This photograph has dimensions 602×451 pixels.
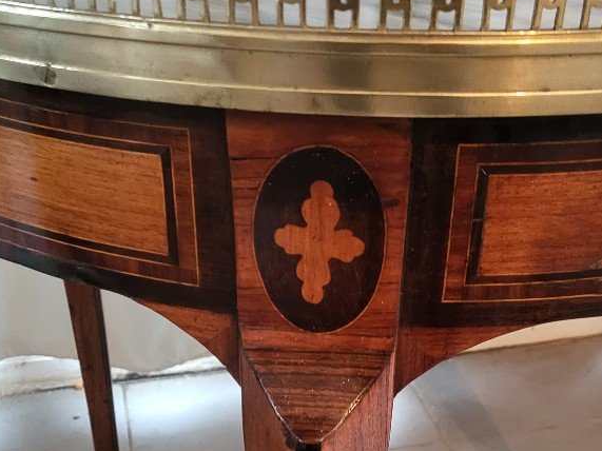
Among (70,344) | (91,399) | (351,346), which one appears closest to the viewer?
(351,346)

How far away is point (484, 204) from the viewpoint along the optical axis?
1.35 feet

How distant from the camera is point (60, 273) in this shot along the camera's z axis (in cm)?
48

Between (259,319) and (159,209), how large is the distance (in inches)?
2.7

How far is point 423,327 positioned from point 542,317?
0.20 ft

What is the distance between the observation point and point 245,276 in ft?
1.42

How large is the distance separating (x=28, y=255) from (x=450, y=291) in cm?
22

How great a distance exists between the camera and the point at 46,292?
1.30 m

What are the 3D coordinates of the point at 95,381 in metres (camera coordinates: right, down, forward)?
(-0.21, 0.16, 0.94)

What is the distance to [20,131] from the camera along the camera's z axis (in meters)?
0.45

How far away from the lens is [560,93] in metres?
0.37

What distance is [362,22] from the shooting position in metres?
0.39

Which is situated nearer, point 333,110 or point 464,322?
point 333,110

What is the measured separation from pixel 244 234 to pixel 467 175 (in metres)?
0.10

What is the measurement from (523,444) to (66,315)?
2.18 ft

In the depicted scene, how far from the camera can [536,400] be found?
1365mm

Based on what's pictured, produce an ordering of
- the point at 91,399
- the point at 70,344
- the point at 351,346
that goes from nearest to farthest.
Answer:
1. the point at 351,346
2. the point at 91,399
3. the point at 70,344

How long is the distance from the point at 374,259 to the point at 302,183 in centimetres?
5

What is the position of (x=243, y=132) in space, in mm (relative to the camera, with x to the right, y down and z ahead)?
(-24, -39, 399)

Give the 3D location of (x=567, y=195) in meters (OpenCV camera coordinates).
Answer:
(0.12, -0.01, 0.41)

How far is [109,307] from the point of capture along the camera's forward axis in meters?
1.34

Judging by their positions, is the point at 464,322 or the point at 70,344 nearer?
the point at 464,322

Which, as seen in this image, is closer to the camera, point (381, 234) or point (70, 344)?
point (381, 234)
